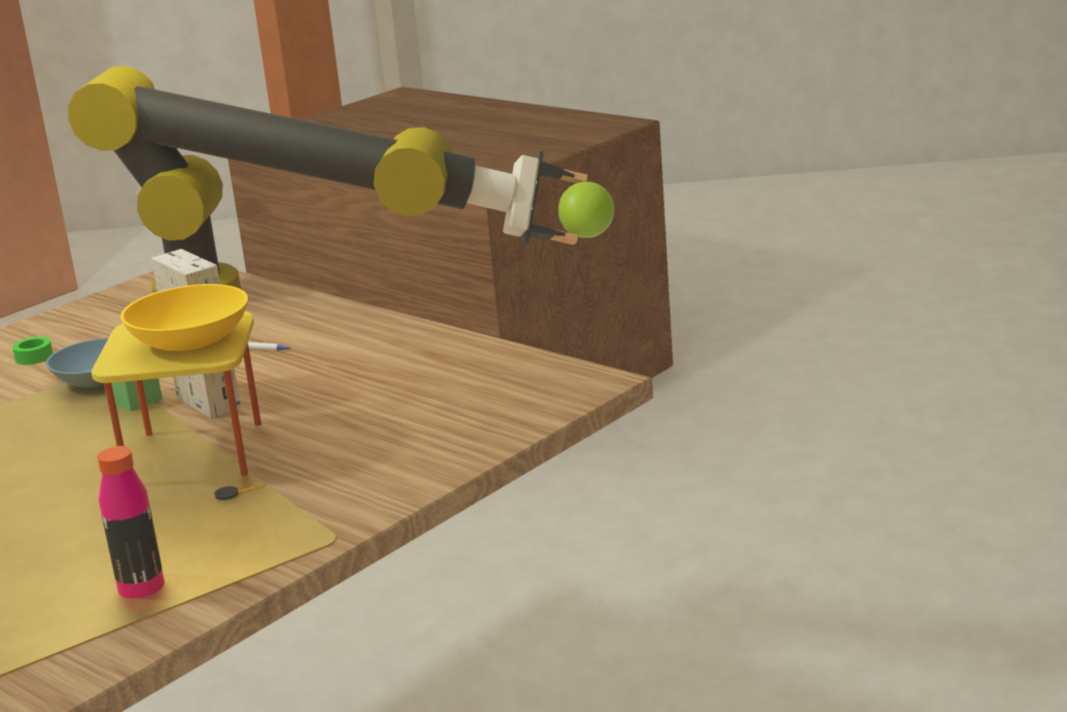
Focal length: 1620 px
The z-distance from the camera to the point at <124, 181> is 5.08 m.
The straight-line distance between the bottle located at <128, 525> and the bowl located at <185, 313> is 0.35 m.
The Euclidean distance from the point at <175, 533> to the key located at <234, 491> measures 0.09 m.
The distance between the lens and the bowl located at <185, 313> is 1.73 m.
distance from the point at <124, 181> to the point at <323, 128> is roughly 3.21 m
